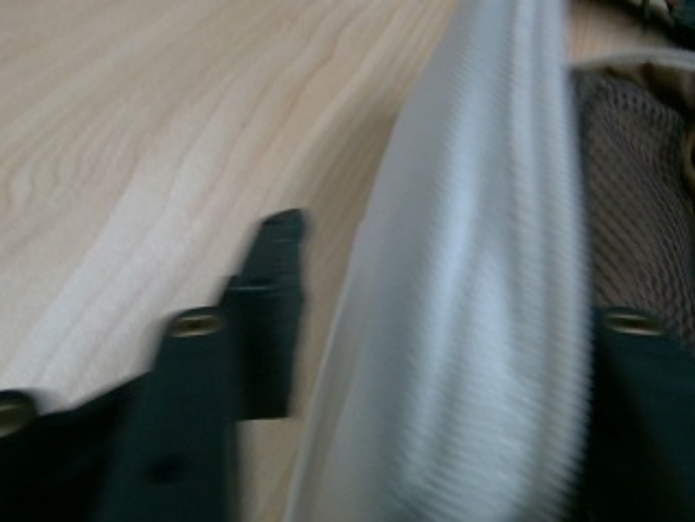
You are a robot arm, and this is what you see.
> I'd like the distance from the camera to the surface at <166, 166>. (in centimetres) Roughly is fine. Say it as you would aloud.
nineteen centimetres
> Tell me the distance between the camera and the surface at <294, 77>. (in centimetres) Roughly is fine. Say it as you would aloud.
twenty-four centimetres
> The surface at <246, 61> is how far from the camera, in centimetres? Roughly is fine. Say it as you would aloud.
twenty-three centimetres
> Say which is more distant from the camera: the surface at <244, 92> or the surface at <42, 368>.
the surface at <244, 92>
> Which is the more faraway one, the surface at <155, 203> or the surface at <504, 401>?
the surface at <155, 203>
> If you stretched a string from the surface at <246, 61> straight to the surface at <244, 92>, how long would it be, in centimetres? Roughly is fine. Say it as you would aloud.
two centimetres
